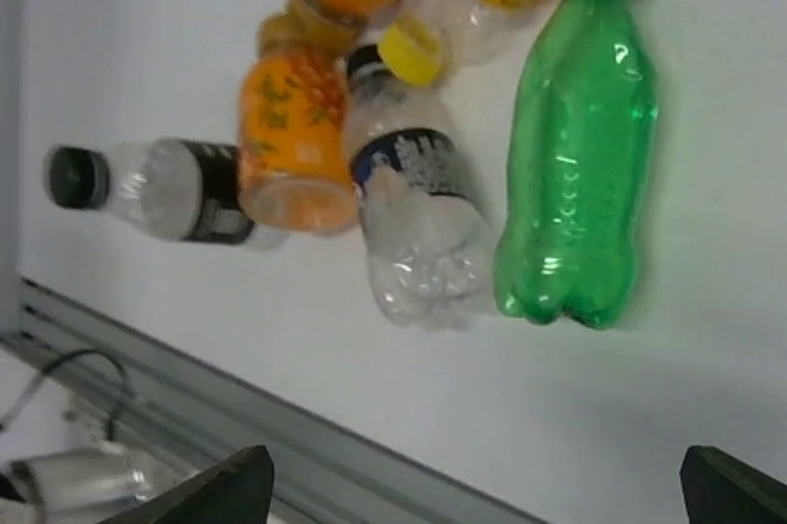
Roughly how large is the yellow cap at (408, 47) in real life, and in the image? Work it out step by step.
Physical span ≈ 3.4 cm
Endpoints: (387, 27), (437, 76)
Span in the image = √((437 − 387)² + (76 − 27)²) = 70 px
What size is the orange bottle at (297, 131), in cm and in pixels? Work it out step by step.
Physical span ≈ 11.0 cm
Endpoints: (297, 34), (297, 229)
Span in the image = 229 − 34 = 195 px
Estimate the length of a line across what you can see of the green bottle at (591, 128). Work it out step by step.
Physical span ≈ 5.9 cm
Endpoints: (513, 118), (653, 136)
Span in the image = √((653 − 513)² + (136 − 118)²) = 141 px
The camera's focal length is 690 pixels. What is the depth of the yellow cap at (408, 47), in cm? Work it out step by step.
Distance from the camera = focal length × physical span / span in the image = 690 × 3.4 / 70 = 33.5 cm
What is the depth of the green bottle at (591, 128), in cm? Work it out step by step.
Distance from the camera = focal length × physical span / span in the image = 690 × 5.9 / 141 = 28.9 cm
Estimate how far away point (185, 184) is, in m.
0.38
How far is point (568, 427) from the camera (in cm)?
33.6
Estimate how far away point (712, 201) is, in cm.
28.8
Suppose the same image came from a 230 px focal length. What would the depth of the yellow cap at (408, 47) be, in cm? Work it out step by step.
Distance from the camera = focal length × physical span / span in the image = 230 × 3.4 / 70 = 11.2 cm
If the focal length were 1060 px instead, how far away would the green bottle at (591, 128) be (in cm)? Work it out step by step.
Distance from the camera = focal length × physical span / span in the image = 1060 × 5.9 / 141 = 44.4 cm
